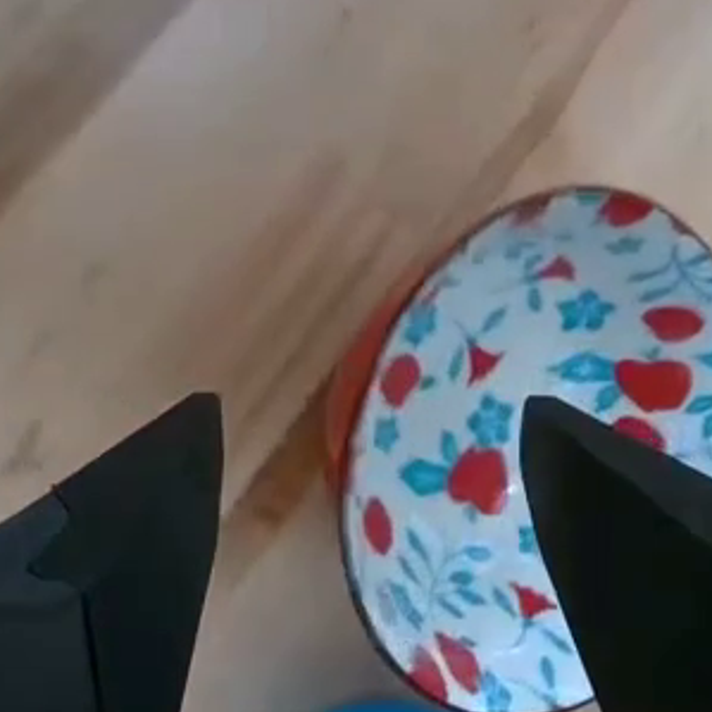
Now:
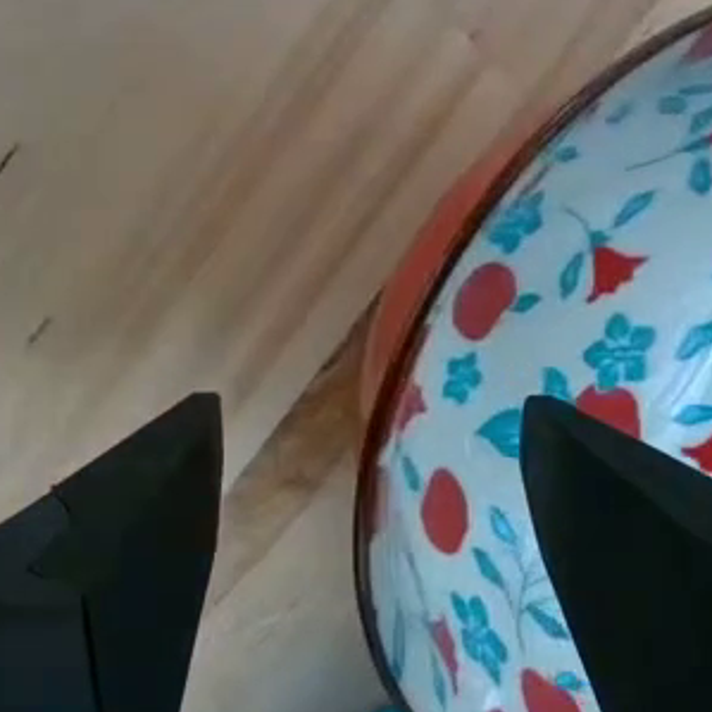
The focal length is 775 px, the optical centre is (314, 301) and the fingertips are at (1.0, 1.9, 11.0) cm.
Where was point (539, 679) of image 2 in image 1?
[447, 639]
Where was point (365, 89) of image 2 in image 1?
[322, 239]
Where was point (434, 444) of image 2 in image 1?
[370, 479]
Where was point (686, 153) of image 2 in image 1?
[524, 284]
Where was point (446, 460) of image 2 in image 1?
[377, 492]
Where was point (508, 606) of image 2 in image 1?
[422, 593]
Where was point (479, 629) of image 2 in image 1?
[406, 605]
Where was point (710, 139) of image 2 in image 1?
[537, 275]
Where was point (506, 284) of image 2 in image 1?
[413, 369]
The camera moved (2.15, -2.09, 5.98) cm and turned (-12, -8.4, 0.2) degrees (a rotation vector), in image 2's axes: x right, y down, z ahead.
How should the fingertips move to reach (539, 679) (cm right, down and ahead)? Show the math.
Match in image 1: (447, 639)
Lens distortion: small
Without the rotation = (447, 639) rotated by (12, 8.4, -0.2) degrees = (556, 467)
Shift in y = 467 - 679 = -212 px
Pixels from centre = 467 - 301 = 166 px
Depth = (focal length * move down - pixels from centre * move ahead) / shift = (775 * (-2.09) - 166 * 5.98) / (-212) = (-1619.75 - 992.68) / (-212) = -2612.43 / (-212) = 12.3 cm
Right of the camera = (x - centre x) * depth / focal length = (539 - 314) * 12.3 / 775 = 3.6 cm
Down from the camera = (y - centre y) * depth / focal length = (679 - 301) * 12.3 / 775 = 6.0 cm
Offset = (right, down, depth) - fingertips = (3.6, 6.0, 12.3) - (1.0, 1.9, 11.0) = (2.6, 4.1, 1.3) cm
Between the fingers? no
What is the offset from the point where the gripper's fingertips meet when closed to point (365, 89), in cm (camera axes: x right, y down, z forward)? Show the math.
Match in image 1: (322, 239)
Lens distortion: small
Without the rotation = (322, 239) rotated by (12, 8.4, -0.2) degrees = (439, 68)
Shift in x = 439 - 365 = 74 px
Pixels from centre = 439 - 314 = 125 px
Depth = (focal length * move right - pixels from centre * move ahead) / shift = (775 * 2.15 - 125 * 5.98) / 74 = (1666.25 - 747.5) / 74 = 918.75 / 74 = 12.4 cm
Right of the camera = (x - centre x) * depth / focal length = (365 - 314) * 12.4 / 775 = 0.8 cm
Down from the camera = (y - centre y) * depth / focal length = (89 - 301) * 12.4 / 775 = -3.4 cm
Offset = (right, down, depth) - fingertips = (0.8, -3.4, 12.4) - (1.0, 1.9, 11.0) = (-0.2, -5.3, 1.4) cm
Between the fingers? no
